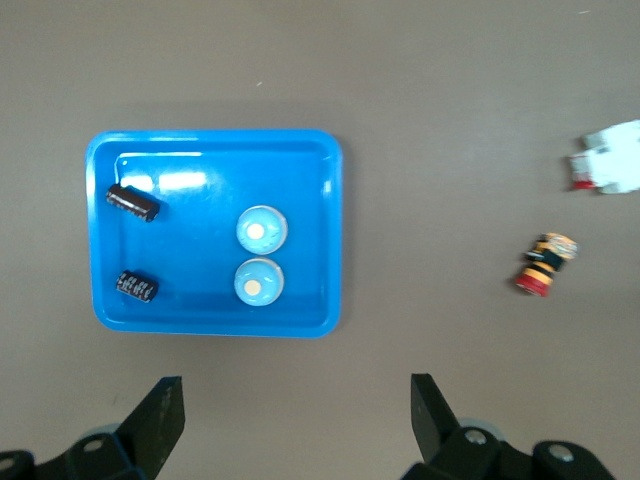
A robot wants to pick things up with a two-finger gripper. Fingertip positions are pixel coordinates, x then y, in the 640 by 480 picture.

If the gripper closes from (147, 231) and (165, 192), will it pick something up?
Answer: Yes

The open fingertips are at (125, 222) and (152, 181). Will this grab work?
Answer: Yes

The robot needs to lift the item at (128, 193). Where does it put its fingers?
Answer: [[131, 216], [145, 187]]

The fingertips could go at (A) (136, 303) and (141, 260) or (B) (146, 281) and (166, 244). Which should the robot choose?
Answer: A

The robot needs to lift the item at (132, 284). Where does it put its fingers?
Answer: [[140, 262], [151, 307]]

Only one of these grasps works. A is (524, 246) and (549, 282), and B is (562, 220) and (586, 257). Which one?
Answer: A

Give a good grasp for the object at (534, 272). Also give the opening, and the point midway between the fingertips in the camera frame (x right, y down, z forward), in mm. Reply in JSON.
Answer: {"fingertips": [[524, 293], [553, 228]], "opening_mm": 90, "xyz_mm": [276, 25, 490]}

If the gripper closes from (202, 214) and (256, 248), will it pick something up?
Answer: No

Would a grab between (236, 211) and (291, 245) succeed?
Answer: Yes

